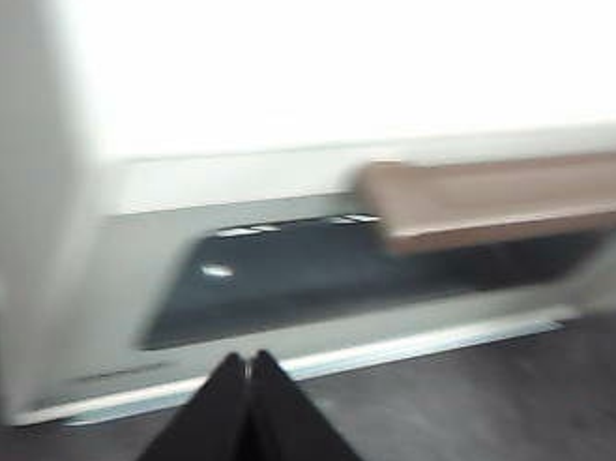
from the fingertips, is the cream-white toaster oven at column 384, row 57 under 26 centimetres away yes
